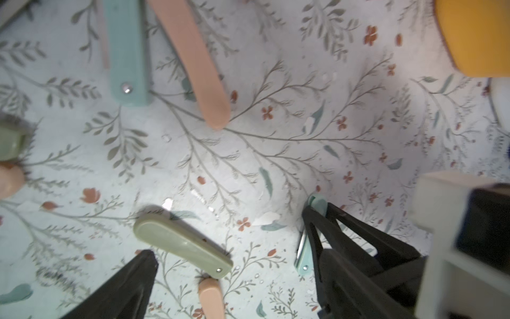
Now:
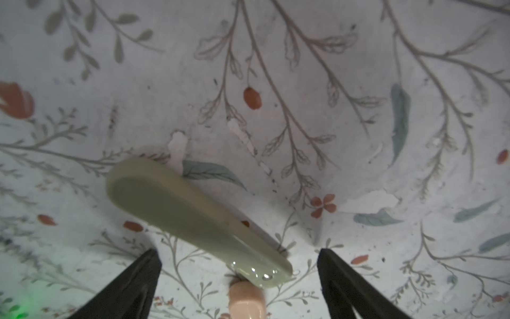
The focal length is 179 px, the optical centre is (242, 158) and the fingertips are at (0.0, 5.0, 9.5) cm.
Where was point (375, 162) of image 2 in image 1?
[262, 199]
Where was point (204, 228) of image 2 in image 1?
[182, 245]
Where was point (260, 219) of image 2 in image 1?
[212, 237]
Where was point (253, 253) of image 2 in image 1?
[210, 256]
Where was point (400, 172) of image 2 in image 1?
[275, 202]
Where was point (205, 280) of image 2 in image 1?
[183, 283]
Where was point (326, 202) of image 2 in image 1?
[244, 221]
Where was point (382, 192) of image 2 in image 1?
[270, 212]
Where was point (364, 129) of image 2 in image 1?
[252, 185]
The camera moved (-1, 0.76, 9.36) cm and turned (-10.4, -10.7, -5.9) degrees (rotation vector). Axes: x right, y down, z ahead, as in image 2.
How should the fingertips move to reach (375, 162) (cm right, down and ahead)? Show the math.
Match in image 1: (262, 199)
Lens distortion: small
With the camera's turn undone = (262, 199) rotated by (10.4, 10.7, 5.9) degrees = (293, 170)
Shift in x = 293 − 375 = -82 px
Pixels from centre = 293 − 242 = 51 px
Depth = (focal length × move right − pixels from centre × move ahead) / shift = (179 × (-1) − 51 × 9.36) / (-82) = (-179 − 477.36) / (-82) = -656.36 / (-82) = 8.0 cm
Right of the camera = (x − centre x) × depth / focal length = (375 − 242) × 8.0 / 179 = 5.9 cm
Down from the camera = (y − centre y) × depth / focal length = (162 − 158) × 8.0 / 179 = 0.2 cm
From the fingertips = (right, down, depth) − fingertips = (5.9, 0.2, 8.0) − (0.0, 5.0, 9.5) = (5.9, -4.8, -1.5) cm
Is that point where the fingertips would close? no
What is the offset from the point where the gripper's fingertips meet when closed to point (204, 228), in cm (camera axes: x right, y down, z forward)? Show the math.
Match in image 1: (182, 245)
Lens distortion: small, but non-square pixels can throw off triangulation
Estimated depth ≈ 7.8 cm
Right of the camera ≈ -1.7 cm
Down from the camera ≈ 2.9 cm
From the fingertips = (right, down, depth) − fingertips = (-1.7, 2.9, 7.8) − (0.0, 5.0, 9.5) = (-1.7, -2.1, -1.7) cm
Is that point where the fingertips would close? no
